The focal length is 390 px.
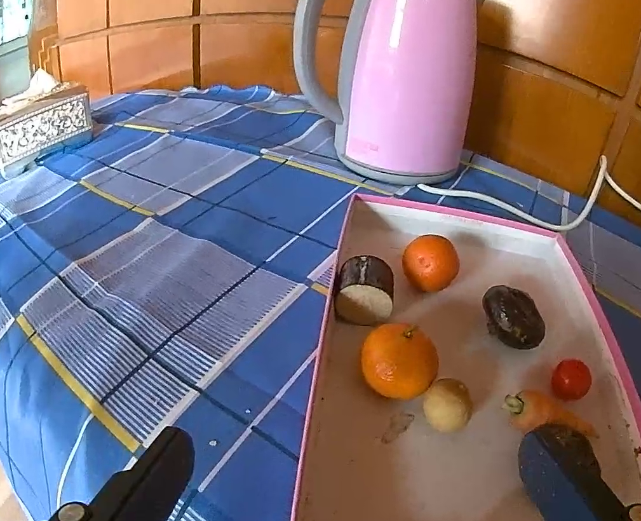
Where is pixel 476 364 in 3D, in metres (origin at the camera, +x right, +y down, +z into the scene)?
(0.092, 0.060, 0.212)

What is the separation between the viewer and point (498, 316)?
211mm

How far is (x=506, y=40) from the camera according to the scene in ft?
1.35

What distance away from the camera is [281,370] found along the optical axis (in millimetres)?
205

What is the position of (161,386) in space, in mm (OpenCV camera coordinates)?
(-88, 65, 192)

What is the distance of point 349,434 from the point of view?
0.17 meters

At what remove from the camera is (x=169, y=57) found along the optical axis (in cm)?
73.0

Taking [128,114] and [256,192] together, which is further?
[128,114]

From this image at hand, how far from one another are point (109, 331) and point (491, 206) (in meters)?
0.36

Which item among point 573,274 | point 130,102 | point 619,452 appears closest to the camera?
point 619,452

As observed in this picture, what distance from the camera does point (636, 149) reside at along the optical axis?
0.38 metres

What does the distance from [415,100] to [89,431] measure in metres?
0.37

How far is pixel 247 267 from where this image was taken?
0.28 meters

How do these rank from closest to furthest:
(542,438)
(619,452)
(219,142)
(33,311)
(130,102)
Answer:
(542,438) < (619,452) < (33,311) < (219,142) < (130,102)

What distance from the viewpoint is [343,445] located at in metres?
0.17

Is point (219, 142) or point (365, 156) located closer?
point (365, 156)

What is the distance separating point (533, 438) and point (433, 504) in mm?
84

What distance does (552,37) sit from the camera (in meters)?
0.38

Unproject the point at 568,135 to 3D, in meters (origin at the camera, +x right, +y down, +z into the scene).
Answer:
(0.322, -0.180, 0.426)

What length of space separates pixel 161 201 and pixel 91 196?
0.327 ft

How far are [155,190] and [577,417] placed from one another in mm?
407

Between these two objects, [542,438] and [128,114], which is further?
[128,114]

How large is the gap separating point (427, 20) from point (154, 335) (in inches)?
13.34
